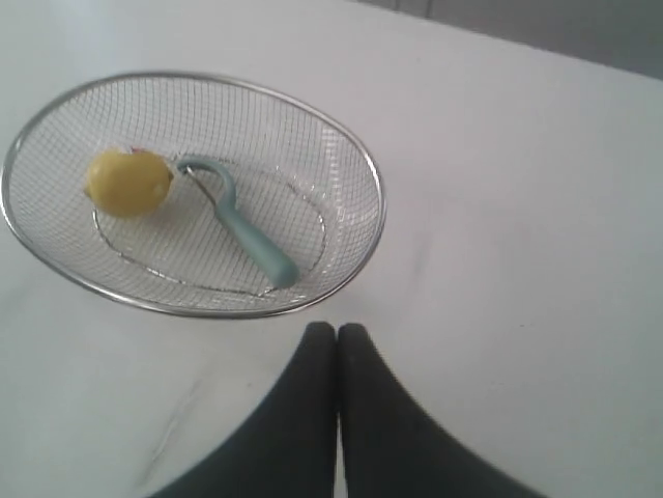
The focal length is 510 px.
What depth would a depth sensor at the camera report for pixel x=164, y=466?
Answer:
366mm.
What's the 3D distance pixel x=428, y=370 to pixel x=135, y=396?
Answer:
225mm.
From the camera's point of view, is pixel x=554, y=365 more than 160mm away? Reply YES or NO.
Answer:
YES.
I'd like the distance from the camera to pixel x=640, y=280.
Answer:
436mm.
